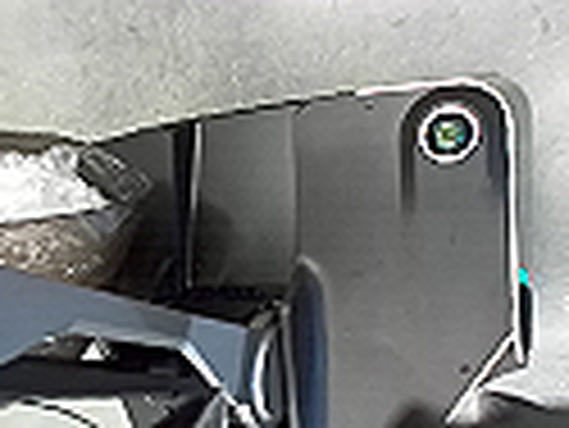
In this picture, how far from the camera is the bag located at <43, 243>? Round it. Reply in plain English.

From the viewpoint of this photo, the bag located at <43, 243> is 42 cm away.

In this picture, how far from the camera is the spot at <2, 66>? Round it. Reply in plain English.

From the viewpoint of this photo, the spot at <2, 66> is 115 cm away.

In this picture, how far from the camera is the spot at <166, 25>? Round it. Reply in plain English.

From the viewpoint of this photo, the spot at <166, 25> is 87 cm away.

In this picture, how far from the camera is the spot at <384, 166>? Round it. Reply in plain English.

From the viewpoint of this photo, the spot at <384, 166> is 43 cm away.

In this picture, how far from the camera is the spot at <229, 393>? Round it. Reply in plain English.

From the viewpoint of this photo, the spot at <229, 393> is 41 cm away.

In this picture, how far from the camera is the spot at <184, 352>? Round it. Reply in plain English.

From the viewpoint of this photo, the spot at <184, 352> is 38 cm away.

